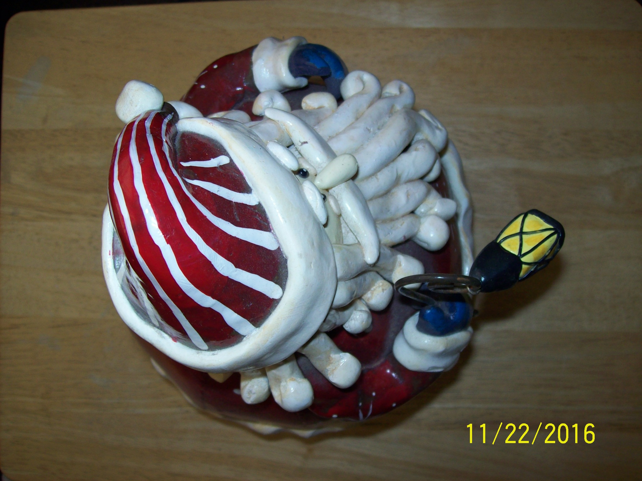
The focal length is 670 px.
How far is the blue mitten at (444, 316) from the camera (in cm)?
39.0
